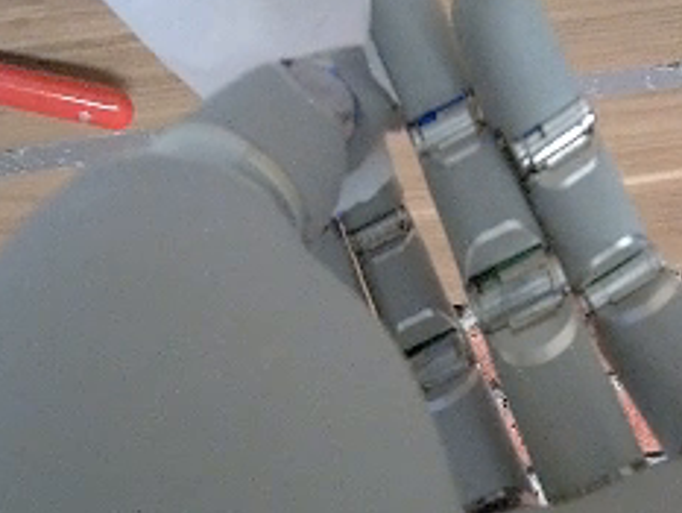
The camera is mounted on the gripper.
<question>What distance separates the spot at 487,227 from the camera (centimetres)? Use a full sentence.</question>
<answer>As far as I can tell, the spot at 487,227 is 11 cm from the camera.</answer>
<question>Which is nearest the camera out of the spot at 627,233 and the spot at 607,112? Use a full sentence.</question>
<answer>In the comparison between the spot at 627,233 and the spot at 607,112, the closer to the camera is the spot at 627,233.</answer>
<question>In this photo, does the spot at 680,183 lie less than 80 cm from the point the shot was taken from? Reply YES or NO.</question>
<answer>YES</answer>
